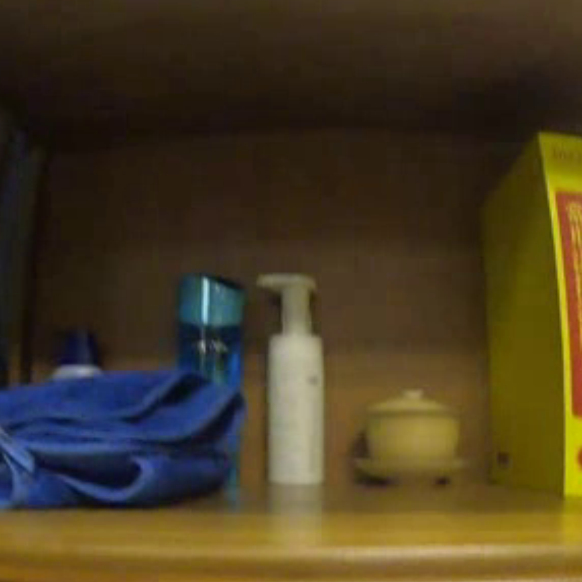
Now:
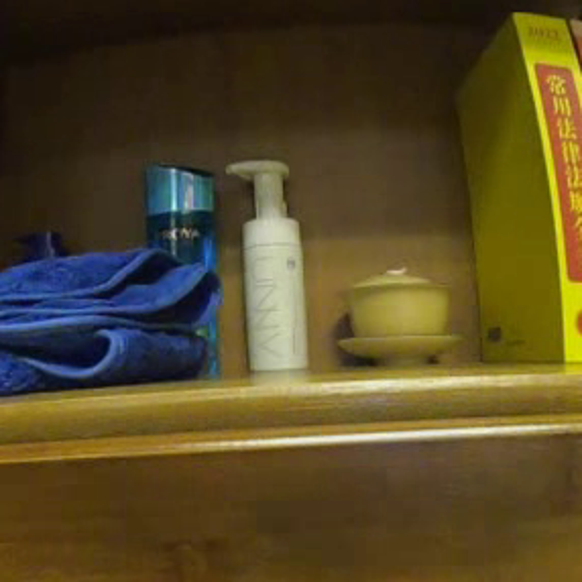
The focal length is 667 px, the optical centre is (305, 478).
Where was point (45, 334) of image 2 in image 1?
[81, 457]
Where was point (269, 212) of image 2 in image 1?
[294, 328]
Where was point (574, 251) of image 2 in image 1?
[581, 386]
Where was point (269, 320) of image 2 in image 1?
[289, 436]
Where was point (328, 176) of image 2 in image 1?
[353, 287]
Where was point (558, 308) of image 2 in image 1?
[561, 442]
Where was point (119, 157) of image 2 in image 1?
[154, 254]
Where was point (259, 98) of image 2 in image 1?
[291, 204]
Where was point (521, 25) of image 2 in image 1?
[546, 146]
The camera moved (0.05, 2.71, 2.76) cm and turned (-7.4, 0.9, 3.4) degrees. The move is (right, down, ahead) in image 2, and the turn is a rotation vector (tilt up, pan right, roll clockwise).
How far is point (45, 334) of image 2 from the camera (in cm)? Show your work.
In image 1: (81, 457)
Lens distortion: too large to triangulate
Depth ≈ 27.4 cm
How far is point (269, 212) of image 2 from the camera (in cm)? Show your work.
In image 1: (294, 328)
Lens distortion: too large to triangulate
Depth ≈ 47.0 cm
